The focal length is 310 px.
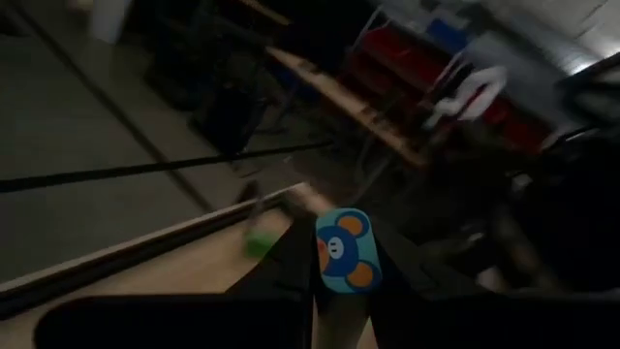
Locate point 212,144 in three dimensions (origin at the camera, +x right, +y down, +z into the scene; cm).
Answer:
(-79.3, -25.9, 249.7)

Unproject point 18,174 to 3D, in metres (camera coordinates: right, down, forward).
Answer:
(-1.306, -0.011, 1.382)

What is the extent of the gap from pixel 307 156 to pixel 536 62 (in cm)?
271.4

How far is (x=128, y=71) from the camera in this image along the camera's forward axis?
274.2cm

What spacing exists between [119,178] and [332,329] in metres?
1.901

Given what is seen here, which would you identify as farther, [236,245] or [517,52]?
[517,52]

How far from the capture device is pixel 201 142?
2447mm

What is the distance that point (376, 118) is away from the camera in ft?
10.030

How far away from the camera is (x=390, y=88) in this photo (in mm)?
3592

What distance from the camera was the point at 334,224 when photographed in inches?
3.59

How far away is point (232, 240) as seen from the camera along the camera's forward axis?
0.551m

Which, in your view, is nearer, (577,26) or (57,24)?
(57,24)

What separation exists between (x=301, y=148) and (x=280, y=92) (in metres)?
0.930

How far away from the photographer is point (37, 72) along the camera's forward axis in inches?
80.28

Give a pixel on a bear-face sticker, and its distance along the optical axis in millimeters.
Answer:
(345, 253), 85 millimeters

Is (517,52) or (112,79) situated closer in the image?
(112,79)

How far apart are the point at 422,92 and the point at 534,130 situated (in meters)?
1.251

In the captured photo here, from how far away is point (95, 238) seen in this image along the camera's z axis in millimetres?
1327
